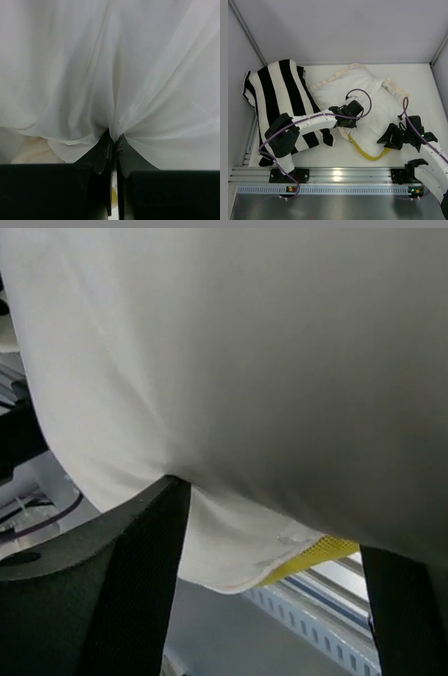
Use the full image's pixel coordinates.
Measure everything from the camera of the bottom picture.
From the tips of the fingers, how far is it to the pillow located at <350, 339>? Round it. 8 cm
